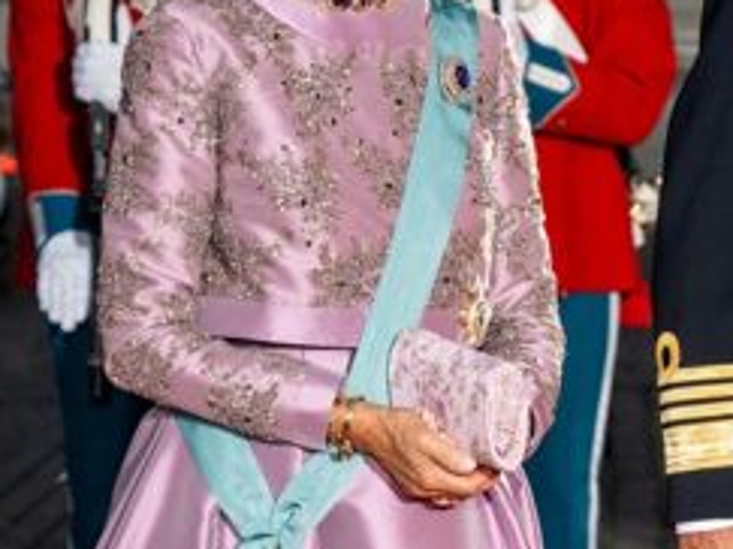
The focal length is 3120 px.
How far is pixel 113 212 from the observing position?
355 centimetres

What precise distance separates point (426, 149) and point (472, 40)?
0.17m

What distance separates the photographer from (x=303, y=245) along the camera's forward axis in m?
3.57

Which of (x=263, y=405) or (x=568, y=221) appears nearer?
(x=263, y=405)

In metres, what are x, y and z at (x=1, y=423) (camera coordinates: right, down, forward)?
(-1.31, 0.54, 11.41)

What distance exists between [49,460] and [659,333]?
695 cm

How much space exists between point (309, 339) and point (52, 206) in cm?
242

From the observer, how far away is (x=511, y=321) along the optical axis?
371 centimetres

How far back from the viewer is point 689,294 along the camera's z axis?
3.70 metres

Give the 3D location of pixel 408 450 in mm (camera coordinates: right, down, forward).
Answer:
(47, 194, 3451)

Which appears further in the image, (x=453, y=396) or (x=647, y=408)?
(x=647, y=408)

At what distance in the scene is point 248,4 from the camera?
3.61m

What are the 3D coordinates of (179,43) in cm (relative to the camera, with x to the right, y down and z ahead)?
(-21, -26, 355)

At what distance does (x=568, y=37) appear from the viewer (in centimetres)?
603

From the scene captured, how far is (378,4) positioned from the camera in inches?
145

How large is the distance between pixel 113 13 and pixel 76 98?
0.17 m

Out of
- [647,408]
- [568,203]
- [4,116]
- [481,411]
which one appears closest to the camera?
[481,411]

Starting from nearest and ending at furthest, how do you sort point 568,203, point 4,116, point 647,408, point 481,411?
point 481,411 → point 568,203 → point 647,408 → point 4,116

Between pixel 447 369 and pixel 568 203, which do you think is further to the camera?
pixel 568 203

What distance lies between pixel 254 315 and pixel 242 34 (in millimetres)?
320

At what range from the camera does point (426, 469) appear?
345 centimetres

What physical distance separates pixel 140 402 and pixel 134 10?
723 millimetres

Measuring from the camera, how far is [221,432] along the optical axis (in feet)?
11.7
